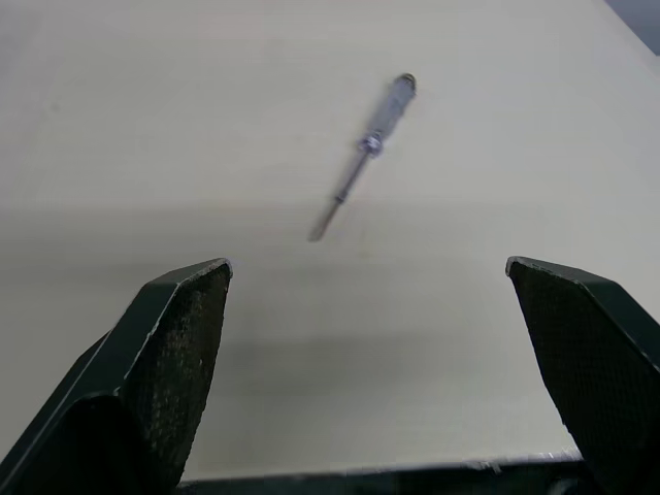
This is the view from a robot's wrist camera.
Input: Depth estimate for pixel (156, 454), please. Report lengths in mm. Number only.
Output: 61
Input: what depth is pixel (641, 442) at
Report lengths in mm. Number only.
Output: 61
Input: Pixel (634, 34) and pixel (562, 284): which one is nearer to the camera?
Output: pixel (562, 284)
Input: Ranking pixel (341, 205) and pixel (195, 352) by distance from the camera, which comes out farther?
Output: pixel (341, 205)
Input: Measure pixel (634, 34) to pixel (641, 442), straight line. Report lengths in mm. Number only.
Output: 382
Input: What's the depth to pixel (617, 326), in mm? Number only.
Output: 63
